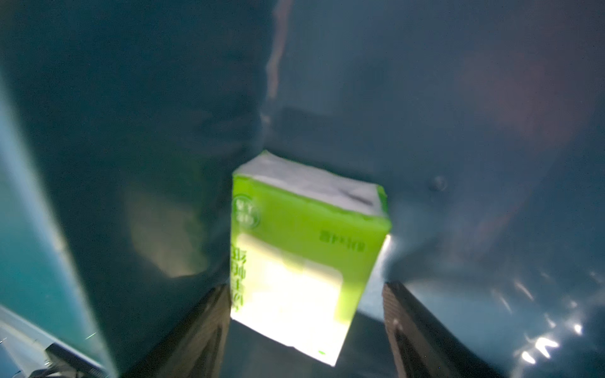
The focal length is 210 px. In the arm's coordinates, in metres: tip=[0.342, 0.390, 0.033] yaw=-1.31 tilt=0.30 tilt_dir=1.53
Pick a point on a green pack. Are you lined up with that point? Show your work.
Green pack: at (312, 223)
Spot straight below the gripper: (303, 301)
Offset right in the image ≈ 0.006 m
Offset up in the image ≈ 0.046 m
Image right, in the arm's axes = (cos(yaw), sin(yaw)) = (cos(-1.31), sin(-1.31)) = (0.258, -0.966)
Image up, in the arm's axes = (-sin(yaw), cos(yaw)) = (0.966, 0.258)
Move = offset right * image right + offset up * image up = 0.006 * (0.258, -0.966) + 0.046 * (0.966, 0.258) = (0.046, 0.006) m
Goal = tip + move = (0.342, 0.390) + (0.046, 0.006) = (0.388, 0.396) m
Length of the move = sqrt(0.046^2 + 0.006^2) = 0.046 m
Lined up (within 0.02 m)? 0.046 >= 0.02, so no
